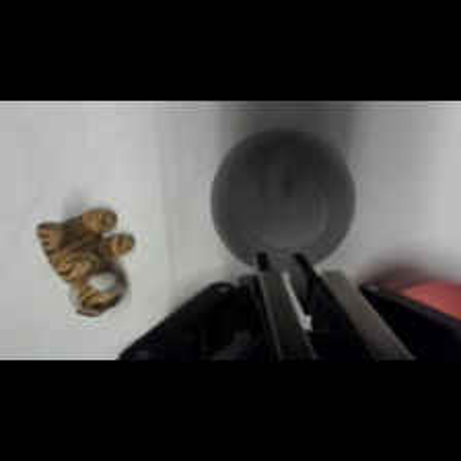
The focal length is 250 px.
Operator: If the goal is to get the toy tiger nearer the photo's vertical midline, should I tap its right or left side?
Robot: left
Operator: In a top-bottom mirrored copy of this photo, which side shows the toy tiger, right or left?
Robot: left
